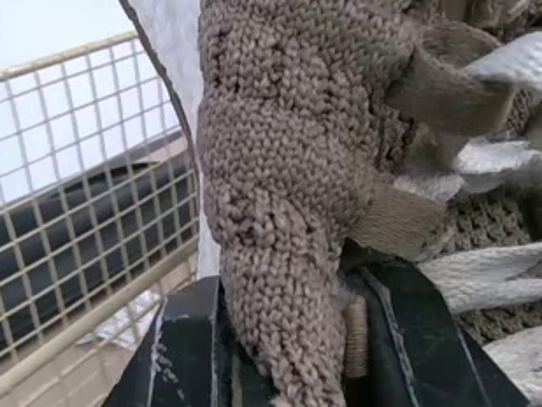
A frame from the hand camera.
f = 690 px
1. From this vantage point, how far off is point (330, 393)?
7 cm
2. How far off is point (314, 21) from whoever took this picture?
8 cm
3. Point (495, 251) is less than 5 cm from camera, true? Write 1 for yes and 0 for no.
0
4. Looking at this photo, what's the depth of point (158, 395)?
6 cm
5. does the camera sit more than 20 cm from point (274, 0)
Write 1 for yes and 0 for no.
0
